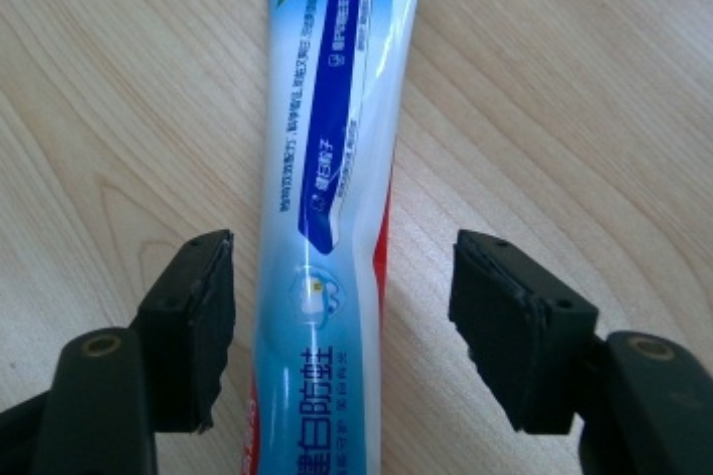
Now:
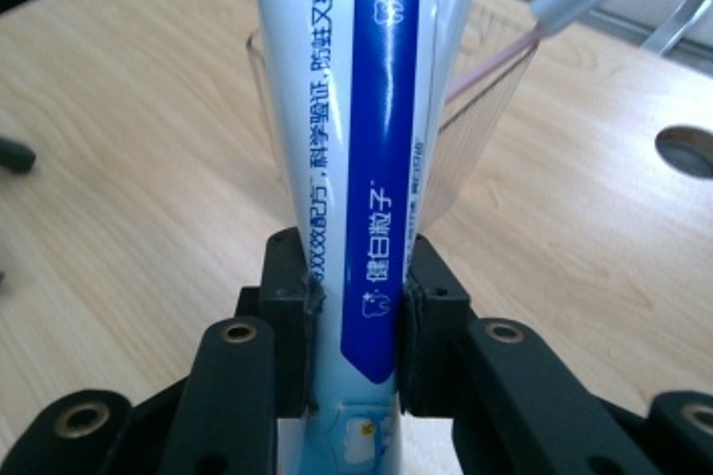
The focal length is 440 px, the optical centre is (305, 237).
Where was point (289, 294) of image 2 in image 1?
on the gripper
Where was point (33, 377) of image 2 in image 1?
[16, 20]
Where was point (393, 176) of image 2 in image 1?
moved
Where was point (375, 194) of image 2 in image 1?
moved
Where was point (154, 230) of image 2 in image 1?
out of view
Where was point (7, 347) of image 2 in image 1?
out of view
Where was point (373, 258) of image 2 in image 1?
moved
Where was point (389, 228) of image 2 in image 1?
moved
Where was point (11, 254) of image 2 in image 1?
out of view
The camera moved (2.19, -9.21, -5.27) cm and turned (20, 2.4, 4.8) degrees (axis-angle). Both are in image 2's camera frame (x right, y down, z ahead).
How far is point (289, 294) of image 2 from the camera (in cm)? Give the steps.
In image 1: it moves with the camera, so can't triangulate
Depth by eye ≈ 7.6 cm
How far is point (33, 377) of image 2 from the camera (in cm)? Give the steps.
In image 1: (16, 20)
Lens distortion: small
Without the rotation = (16, 20) rotated by (-20, -2.4, -4.8) degrees = (7, 208)
Parallax in y = 208 - 377 = -169 px
Pixels from centre = 208 - 237 = -29 px
Depth = (focal length · move down - pixels from centre · move ahead) / parallax = (440 · (-9.21) - (-29) · (-5.27)) / (-169) = (-4052.4 - 152.83) / (-169) = -4205.23 / (-169) = 24.9 cm
